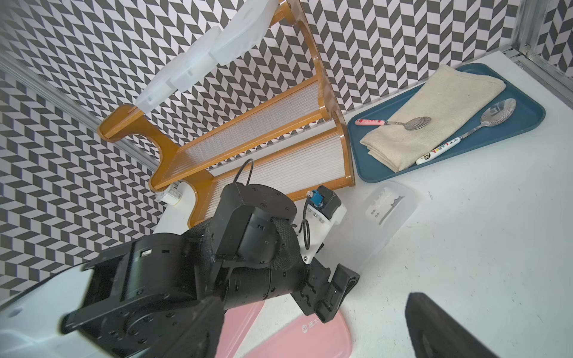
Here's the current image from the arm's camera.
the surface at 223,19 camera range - 45.0 cm
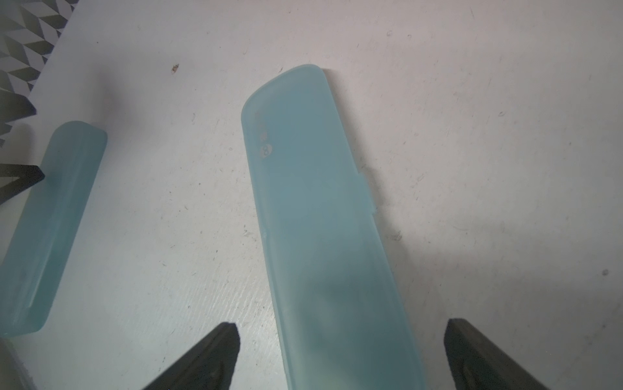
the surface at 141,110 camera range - 23.4 cm
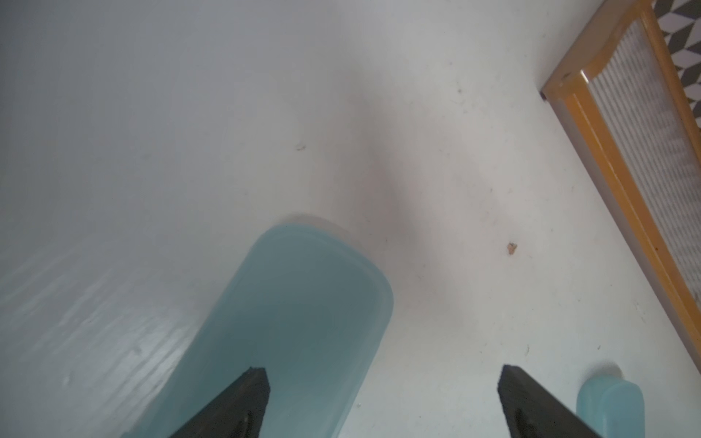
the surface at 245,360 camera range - 11.9 cm
